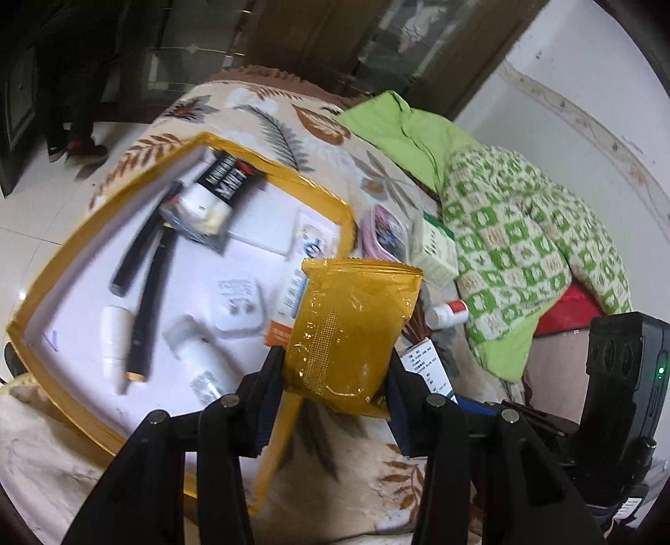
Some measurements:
how far away is the glossy yellow foil packet from the camera in this shot
I need it in cm.
=> 11.2 centimeters
Work out how long the glossy yellow foil packet is. I need it in cm.
=> 7.1 centimeters
Width across the glossy yellow foil packet, please. I need it in cm.
=> 4.7 centimeters
